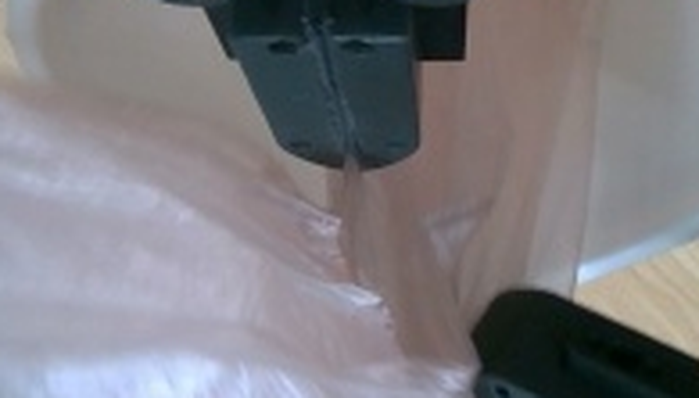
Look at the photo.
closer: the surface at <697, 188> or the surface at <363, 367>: The surface at <363, 367>.
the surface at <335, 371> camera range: 4.7 in.
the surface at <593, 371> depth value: 5.0 in.
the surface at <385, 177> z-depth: 4.9 in.
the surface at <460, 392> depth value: 4.5 in.
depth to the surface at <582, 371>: 5.0 in.
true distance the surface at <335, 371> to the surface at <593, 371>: 1.7 in.
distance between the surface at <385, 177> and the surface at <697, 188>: 3.1 in.
